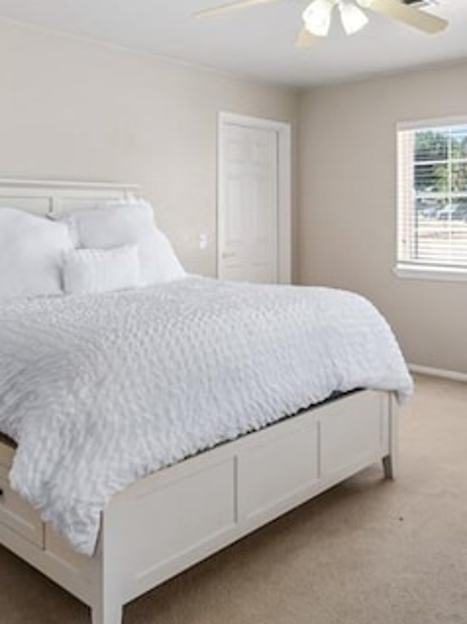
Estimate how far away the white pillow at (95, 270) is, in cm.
309.6
